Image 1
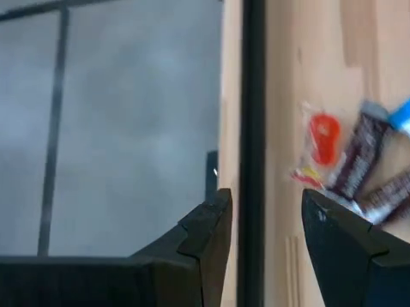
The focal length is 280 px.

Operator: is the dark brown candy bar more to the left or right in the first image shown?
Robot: Right.
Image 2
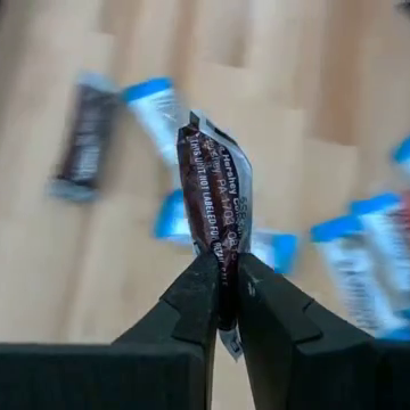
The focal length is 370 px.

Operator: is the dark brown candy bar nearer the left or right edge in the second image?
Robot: Left.
